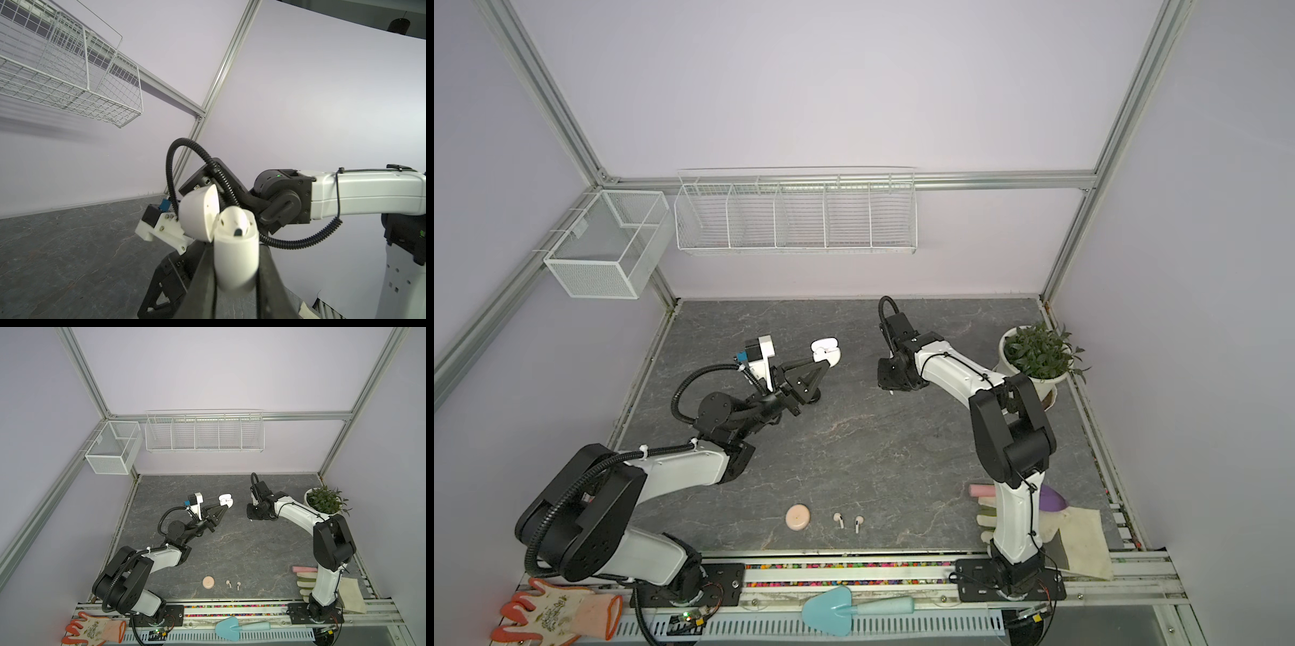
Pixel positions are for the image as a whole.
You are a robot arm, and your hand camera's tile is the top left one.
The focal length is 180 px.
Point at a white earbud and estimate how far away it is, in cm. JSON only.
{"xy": [236, 220], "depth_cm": 7.8}
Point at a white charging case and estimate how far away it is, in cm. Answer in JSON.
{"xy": [236, 257], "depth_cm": 7.2}
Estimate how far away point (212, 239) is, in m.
0.082
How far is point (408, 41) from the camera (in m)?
0.617
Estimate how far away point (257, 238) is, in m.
0.078
